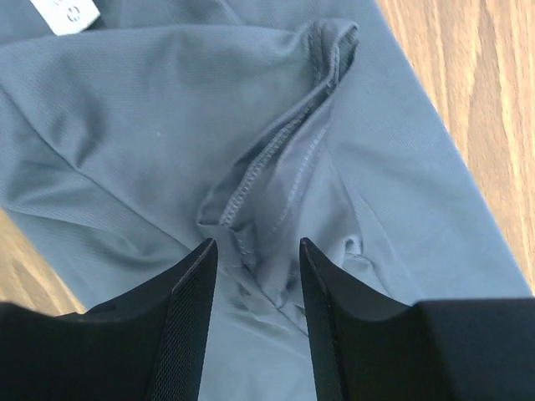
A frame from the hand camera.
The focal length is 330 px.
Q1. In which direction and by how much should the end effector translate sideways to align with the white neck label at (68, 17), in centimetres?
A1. 8.5 centimetres left.

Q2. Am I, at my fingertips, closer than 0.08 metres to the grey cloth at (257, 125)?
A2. Yep.

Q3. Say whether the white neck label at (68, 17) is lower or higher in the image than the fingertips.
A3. Higher.

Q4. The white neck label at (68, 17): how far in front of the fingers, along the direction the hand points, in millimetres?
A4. 78 millimetres.

